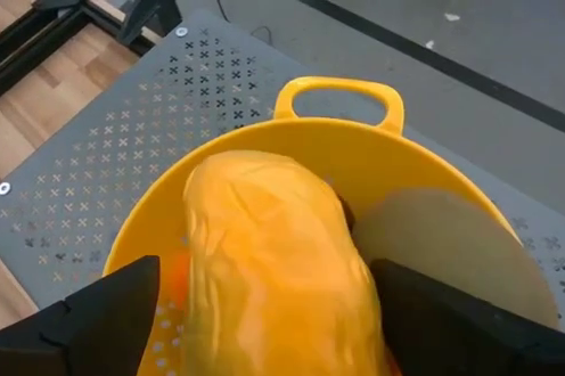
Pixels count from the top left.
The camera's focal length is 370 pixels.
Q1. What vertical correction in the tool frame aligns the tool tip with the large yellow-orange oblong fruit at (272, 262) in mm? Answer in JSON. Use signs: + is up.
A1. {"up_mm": 11}

